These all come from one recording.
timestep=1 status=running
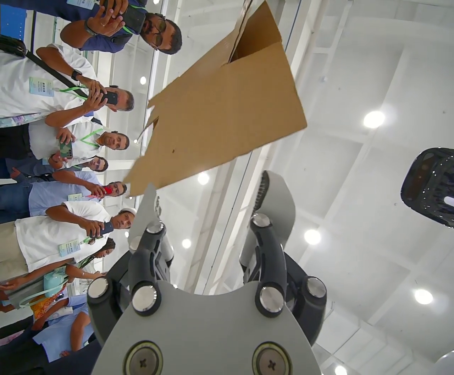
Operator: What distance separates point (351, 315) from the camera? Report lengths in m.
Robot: 3.27 meters
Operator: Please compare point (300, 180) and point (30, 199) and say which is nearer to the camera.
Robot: point (30, 199)
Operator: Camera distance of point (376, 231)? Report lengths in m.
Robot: 2.75 meters
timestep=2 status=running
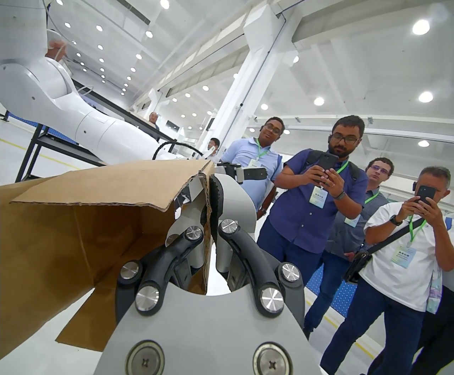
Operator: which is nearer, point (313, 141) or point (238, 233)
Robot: point (238, 233)
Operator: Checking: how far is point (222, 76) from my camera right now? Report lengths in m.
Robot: 4.13 meters
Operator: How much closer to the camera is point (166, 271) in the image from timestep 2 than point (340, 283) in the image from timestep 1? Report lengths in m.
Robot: 3.23 meters
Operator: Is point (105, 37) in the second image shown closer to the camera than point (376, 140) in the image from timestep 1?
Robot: no
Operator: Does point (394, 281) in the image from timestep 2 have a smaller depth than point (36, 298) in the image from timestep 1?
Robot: yes
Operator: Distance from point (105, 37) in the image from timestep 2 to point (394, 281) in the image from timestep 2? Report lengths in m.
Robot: 7.62 meters
